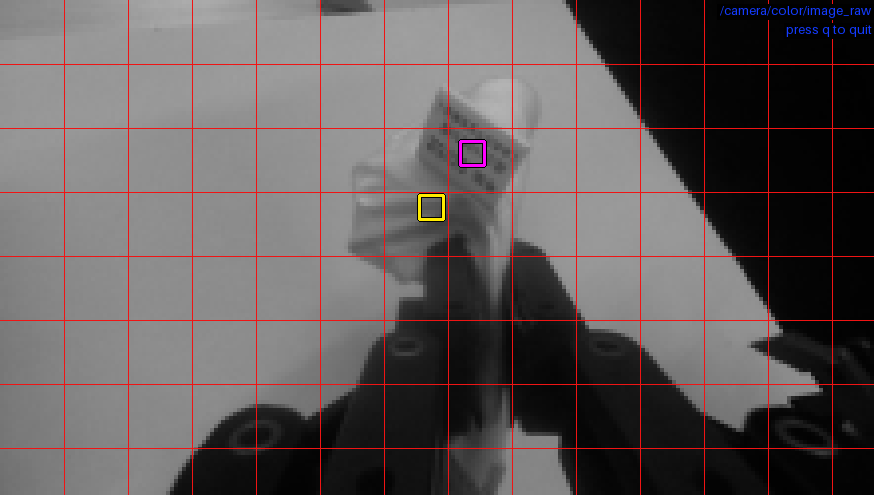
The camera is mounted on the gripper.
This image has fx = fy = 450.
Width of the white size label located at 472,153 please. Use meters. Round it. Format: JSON {"value_m": 0.02}
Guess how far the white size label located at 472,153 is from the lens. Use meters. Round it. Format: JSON {"value_m": 0.09}
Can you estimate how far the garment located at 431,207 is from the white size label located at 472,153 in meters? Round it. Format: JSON {"value_m": 0.02}
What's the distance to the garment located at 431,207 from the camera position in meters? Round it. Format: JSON {"value_m": 0.11}
